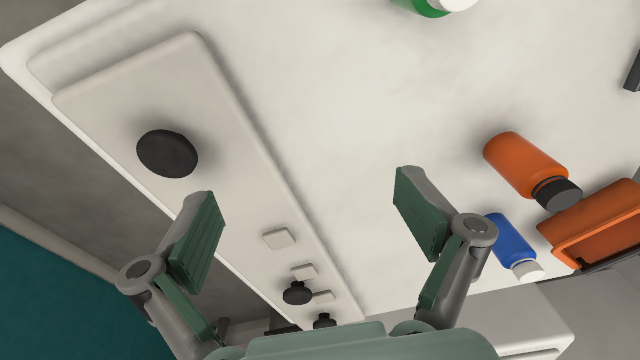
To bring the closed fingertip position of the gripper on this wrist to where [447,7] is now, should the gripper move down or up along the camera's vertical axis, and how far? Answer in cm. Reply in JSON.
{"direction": "up", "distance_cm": 10.3}

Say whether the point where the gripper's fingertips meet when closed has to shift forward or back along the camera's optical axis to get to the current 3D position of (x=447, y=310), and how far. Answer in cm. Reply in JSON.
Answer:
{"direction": "back", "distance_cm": 6.3}

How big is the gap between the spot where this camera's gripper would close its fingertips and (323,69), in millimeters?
150

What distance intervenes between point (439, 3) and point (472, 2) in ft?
0.058

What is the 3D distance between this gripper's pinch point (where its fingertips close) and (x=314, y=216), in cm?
23.3

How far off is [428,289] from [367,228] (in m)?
0.323

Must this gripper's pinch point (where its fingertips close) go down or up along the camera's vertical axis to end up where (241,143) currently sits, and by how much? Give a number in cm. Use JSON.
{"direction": "up", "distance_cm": 4.7}

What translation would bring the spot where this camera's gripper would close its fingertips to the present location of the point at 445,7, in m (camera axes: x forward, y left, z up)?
(-0.001, -0.076, 0.103)

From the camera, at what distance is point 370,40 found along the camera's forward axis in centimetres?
22.0

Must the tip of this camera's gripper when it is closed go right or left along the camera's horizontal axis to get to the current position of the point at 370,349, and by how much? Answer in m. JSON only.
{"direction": "right", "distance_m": 0.017}

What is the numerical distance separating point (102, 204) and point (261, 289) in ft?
5.152

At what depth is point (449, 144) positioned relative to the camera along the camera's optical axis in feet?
0.974

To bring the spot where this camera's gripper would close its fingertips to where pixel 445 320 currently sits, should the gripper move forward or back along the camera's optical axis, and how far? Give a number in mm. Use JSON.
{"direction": "back", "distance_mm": 65}

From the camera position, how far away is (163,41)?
0.694 feet

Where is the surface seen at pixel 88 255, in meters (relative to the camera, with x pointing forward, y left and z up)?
(1.757, 1.653, -0.539)

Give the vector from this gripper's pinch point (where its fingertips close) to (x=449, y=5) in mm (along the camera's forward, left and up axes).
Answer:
(-2, -78, 104)

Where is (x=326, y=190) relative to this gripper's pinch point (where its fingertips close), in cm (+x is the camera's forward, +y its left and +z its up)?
(19.7, -1.6, -0.6)

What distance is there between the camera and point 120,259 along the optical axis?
1.826 metres

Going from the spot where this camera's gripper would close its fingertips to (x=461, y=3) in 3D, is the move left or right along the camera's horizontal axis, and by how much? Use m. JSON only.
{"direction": "right", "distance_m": 0.084}

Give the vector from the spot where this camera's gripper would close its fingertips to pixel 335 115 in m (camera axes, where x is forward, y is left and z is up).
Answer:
(0.128, -0.023, 0.078)
